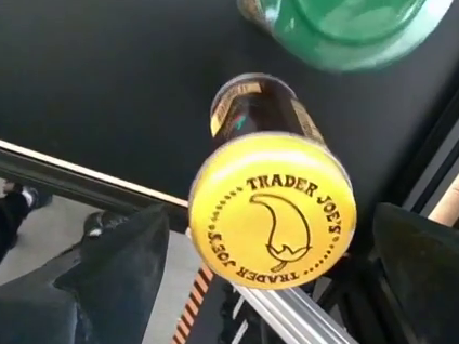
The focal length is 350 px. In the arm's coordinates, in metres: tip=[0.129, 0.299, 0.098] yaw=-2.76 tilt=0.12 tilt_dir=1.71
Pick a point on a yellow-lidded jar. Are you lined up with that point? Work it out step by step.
Yellow-lidded jar: at (272, 201)
Where the gripper would land: (275, 219)
Gap right in the picture ≈ -0.003 m
Gap up in the picture ≈ 0.020 m
Picture right, in the arm's axes = (cos(yaw), sin(yaw)) = (cos(-2.76), sin(-2.76)) = (-0.928, -0.372)
Picture up, in the arm's axes = (-sin(yaw), cos(yaw)) = (0.372, -0.928)
Move = gap right × picture right + gap up × picture up = -0.003 × (-0.928, -0.372) + 0.020 × (0.372, -0.928) = (0.010, -0.017) m
Goal = tip + move = (0.129, 0.299) + (0.010, -0.017) = (0.139, 0.282) m
Distance to move = √(0.010² + (-0.017)²) = 0.01972 m
Lined up (within 0.02 m)? 0.01972 < 0.02, so yes
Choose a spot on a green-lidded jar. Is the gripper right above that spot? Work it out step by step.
Green-lidded jar: at (349, 13)
Where the gripper would land: (275, 219)
Gap right in the picture ≈ 0.014 m
Gap up in the picture ≈ 0.060 m
Picture right, in the arm's axes = (cos(yaw), sin(yaw)) = (cos(-2.76), sin(-2.76)) = (-0.928, -0.372)
Picture up, in the arm's axes = (-sin(yaw), cos(yaw)) = (0.372, -0.928)
Move = gap right × picture right + gap up × picture up = 0.014 × (-0.928, -0.372) + 0.060 × (0.372, -0.928) = (0.009, -0.061) m
Goal = tip + move = (0.129, 0.299) + (0.009, -0.061) = (0.138, 0.238) m
Distance to move = √(0.009² + (-0.061)²) = 0.062 m
Lined up (within 0.02 m)? 0.062 ≥ 0.02, so no
